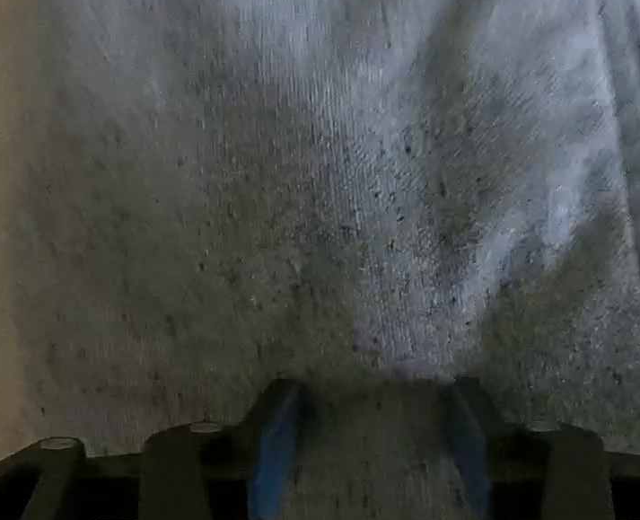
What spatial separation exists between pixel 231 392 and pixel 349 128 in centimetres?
7.1

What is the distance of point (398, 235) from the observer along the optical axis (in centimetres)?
16.0

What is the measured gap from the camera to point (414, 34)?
17.3 centimetres

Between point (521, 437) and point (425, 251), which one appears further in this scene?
point (425, 251)

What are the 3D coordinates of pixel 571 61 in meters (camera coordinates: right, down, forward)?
(0.071, -0.057, 0.174)

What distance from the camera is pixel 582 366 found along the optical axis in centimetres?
15.3

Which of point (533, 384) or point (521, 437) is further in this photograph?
point (533, 384)

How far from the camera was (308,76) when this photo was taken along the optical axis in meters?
0.168

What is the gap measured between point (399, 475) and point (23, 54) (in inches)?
6.41

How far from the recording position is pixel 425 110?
6.62 inches

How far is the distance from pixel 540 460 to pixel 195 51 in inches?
5.17

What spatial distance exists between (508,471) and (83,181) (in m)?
0.125

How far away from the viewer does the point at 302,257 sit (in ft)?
0.522

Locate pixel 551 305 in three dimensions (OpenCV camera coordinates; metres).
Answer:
(0.057, 0.011, 0.157)

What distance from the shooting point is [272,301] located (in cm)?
15.7

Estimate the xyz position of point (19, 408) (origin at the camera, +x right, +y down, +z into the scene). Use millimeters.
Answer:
(-78, 38, 157)

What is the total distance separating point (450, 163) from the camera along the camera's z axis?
6.49 inches

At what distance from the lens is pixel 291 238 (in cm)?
16.0

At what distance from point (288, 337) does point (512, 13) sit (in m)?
0.110

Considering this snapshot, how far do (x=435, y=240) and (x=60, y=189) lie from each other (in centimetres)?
9.8

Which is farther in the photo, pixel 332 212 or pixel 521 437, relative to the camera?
pixel 332 212
